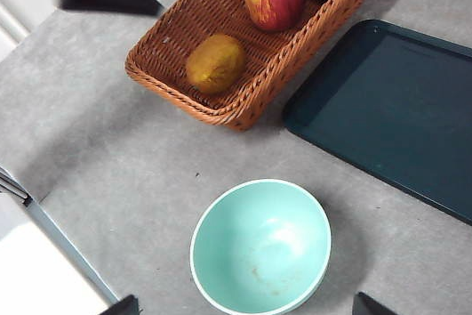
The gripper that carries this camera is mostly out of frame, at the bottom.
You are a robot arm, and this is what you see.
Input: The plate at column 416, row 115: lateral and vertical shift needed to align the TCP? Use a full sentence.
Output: Lining up the fingers on the plate at column 416, row 115 means moving them 6.5 inches to the right and 0.7 inches up.
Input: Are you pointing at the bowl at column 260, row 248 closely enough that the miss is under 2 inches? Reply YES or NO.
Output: NO
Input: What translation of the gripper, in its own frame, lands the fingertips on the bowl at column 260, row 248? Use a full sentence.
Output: Measured from the fingertips in the gripper frame, the bowl at column 260, row 248 lies 0.6 inches to the right, 4.0 inches down and 9.4 inches forward.
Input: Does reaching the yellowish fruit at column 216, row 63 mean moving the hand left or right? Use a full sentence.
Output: To grasp the yellowish fruit at column 216, row 63, the jaws have to slide left.
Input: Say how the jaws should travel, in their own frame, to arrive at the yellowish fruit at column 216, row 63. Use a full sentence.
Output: The fingertips will meet the yellowish fruit at column 216, row 63 after a gripper-frame move of 1.3 inches to the left, 2.5 inches up and 14.5 inches forward.
